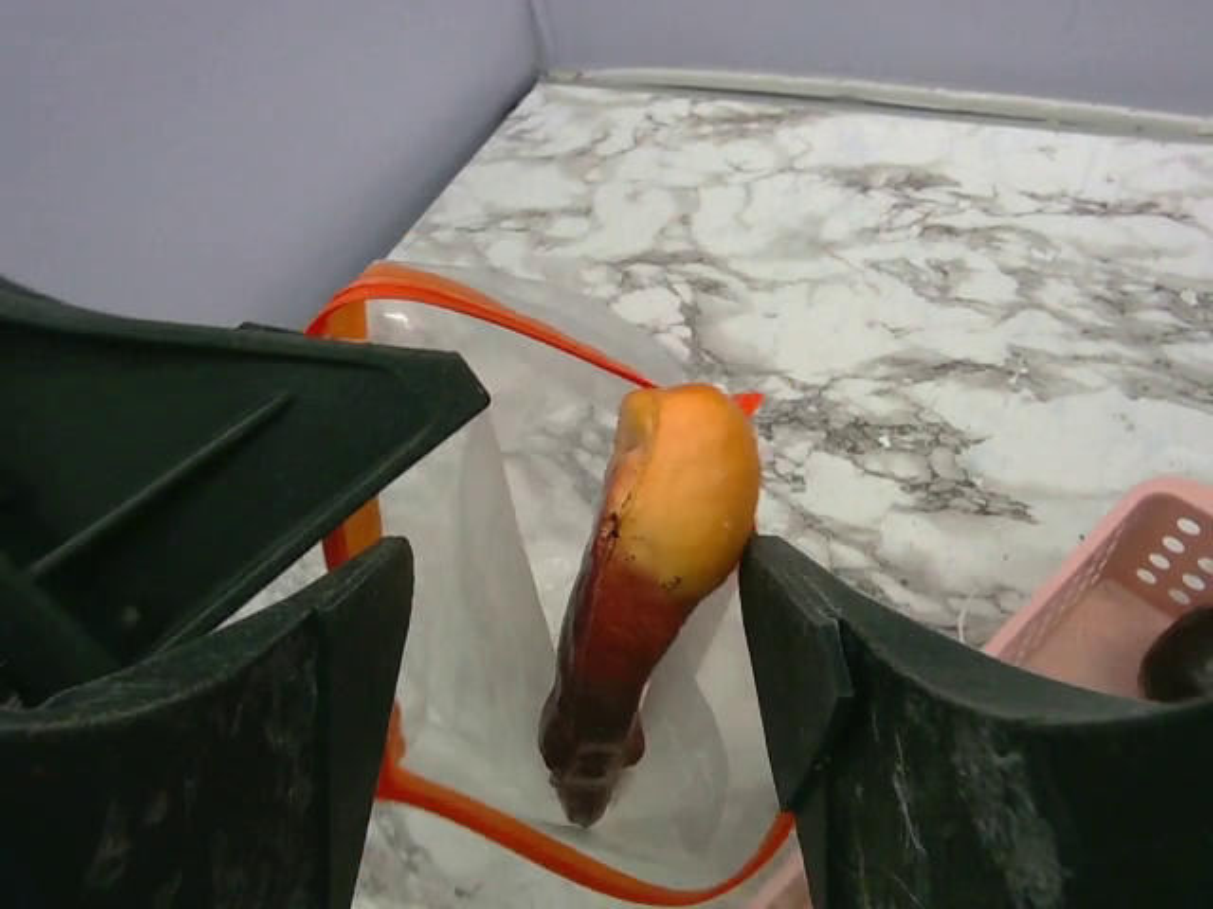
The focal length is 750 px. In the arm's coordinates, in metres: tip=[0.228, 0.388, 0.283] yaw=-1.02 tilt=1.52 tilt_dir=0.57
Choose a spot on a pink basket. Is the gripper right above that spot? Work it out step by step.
Pink basket: at (1140, 572)
Where the gripper would land: (740, 811)
Gap right in the picture ≈ 0.200 m
Gap up in the picture ≈ 0.084 m
Picture right, in the arm's axes = (cos(yaw), sin(yaw)) = (cos(-1.02), sin(-1.02)) = (0.523, -0.852)
Picture up, in the arm's axes = (-sin(yaw), cos(yaw)) = (0.852, 0.523)
Move = gap right * picture right + gap up * picture up = 0.200 * (0.523, -0.852) + 0.084 * (0.852, 0.523) = (0.176, -0.126) m
Goal = tip + move = (0.228, 0.388) + (0.176, -0.126) = (0.404, 0.262) m
Length of the move = sqrt(0.176^2 + (-0.126)^2) = 0.216 m
Lined up (within 0.02 m)? 0.216 >= 0.02, so no
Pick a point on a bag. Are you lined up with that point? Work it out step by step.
Bag: at (495, 512)
Where the gripper would land: (740, 811)
Gap right in the picture ≈ -0.133 m
Gap up in the picture ≈ 0.184 m
Picture right, in the arm's axes = (cos(yaw), sin(yaw)) = (cos(-1.02), sin(-1.02)) = (0.523, -0.852)
Picture up, in the arm's axes = (-sin(yaw), cos(yaw)) = (0.852, 0.523)
Move = gap right * picture right + gap up * picture up = -0.133 * (0.523, -0.852) + 0.184 * (0.852, 0.523) = (0.087, 0.210) m
Goal = tip + move = (0.228, 0.388) + (0.087, 0.210) = (0.315, 0.598) m
Length of the move = sqrt(0.087^2 + 0.210^2) = 0.227 m
Lined up (within 0.02 m)? 0.227 >= 0.02, so no
